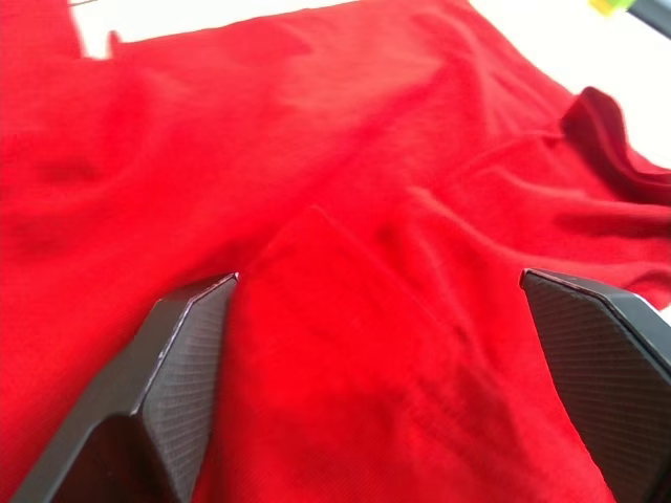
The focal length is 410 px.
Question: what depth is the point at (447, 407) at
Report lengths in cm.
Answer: 9.3

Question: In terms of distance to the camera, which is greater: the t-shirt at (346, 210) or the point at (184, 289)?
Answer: t-shirt at (346, 210)

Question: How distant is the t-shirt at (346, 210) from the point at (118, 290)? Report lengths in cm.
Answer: 6.0

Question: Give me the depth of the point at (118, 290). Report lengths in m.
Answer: 0.087

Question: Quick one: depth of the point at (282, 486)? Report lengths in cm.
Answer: 7.7

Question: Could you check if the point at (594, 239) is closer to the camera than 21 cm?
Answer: yes

